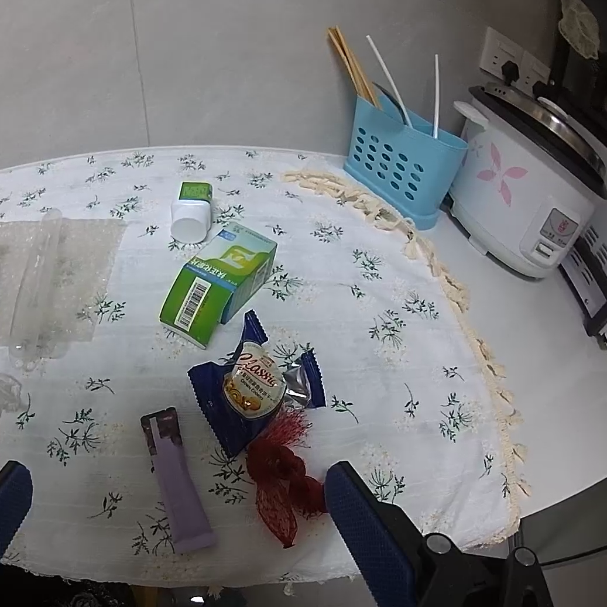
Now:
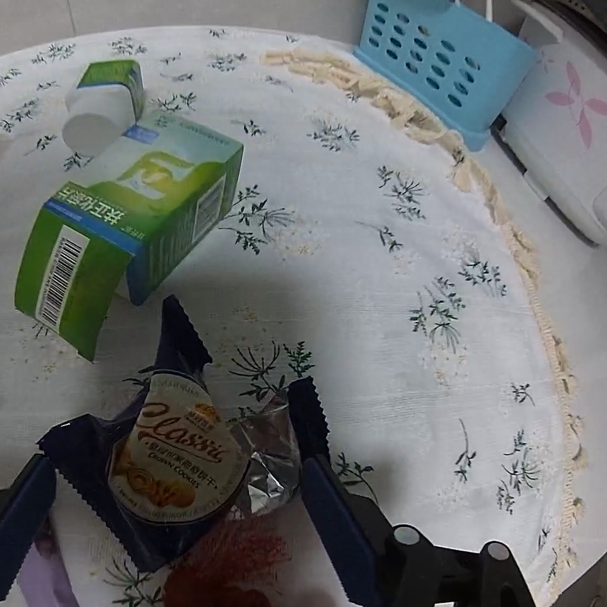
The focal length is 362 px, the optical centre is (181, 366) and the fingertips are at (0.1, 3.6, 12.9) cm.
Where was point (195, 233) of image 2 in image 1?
[253, 289]
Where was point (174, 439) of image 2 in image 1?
[253, 371]
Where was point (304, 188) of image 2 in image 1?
[308, 266]
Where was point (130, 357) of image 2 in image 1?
[219, 349]
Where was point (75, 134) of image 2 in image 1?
[180, 229]
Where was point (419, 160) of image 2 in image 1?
[381, 242]
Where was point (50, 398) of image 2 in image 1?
[177, 367]
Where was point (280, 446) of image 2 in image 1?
[300, 386]
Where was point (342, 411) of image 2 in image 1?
[331, 375]
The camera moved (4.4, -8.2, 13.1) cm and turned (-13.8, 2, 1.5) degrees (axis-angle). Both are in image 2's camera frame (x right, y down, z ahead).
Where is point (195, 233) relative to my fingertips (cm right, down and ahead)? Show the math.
Match in image 1: (253, 289)
Lens distortion: too large to triangulate
Depth by eye ≈ 15.3 cm
Right of the camera ≈ 0.6 cm
Down from the camera ≈ -5.9 cm
Offset = (right, down, depth) − fingertips = (0.6, -5.9, 15.3) − (0.1, 3.6, 12.9) = (0.5, -9.5, 2.4) cm
If I closed now, would that point be between the fingertips? no
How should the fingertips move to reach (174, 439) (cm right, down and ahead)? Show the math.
Match in image 1: (253, 371)
Lens distortion: small
With the camera's turn undone = (253, 371) rotated by (13.8, -2, -1.5) degrees = (241, 281)
Parallax in y = 281 − 439 = -158 px
Pixels from centre = 281 − 366 = -85 px
Depth = (focal length × move down − pixels from centre × move ahead) / parallax = (362 × (-8.2) − (-85) × 13.1) / (-158) = (-2968.4 − (-1113.5)) / (-158) = -1854.9 / (-158) = 11.7 cm
Right of the camera = (x − centre x) × depth / focal length = (174 − 181) × 11.7 / 362 = -0.2 cm
Down from the camera = (y − centre y) × depth / focal length = (439 − 366) × 11.7 / 362 = 2.4 cm
Offset = (right, down, depth) − fingertips = (-0.2, 2.4, 11.7) − (0.1, 3.6, 12.9) = (-0.3, -1.2, -1.2) cm
If I closed now, would that point be between the fingertips? maybe
